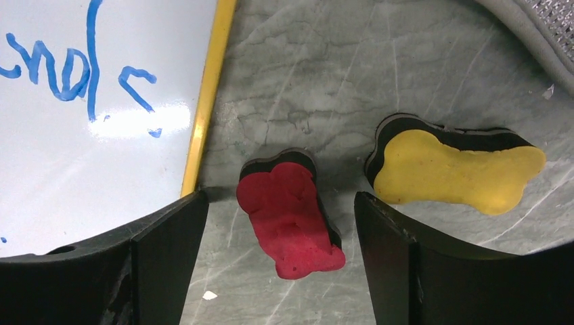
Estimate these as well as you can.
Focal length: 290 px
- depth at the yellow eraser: 12.6 centimetres
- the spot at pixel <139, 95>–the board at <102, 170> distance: 4.5 centimetres
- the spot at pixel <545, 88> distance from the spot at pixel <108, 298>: 17.7 centimetres
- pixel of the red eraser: <291, 217>
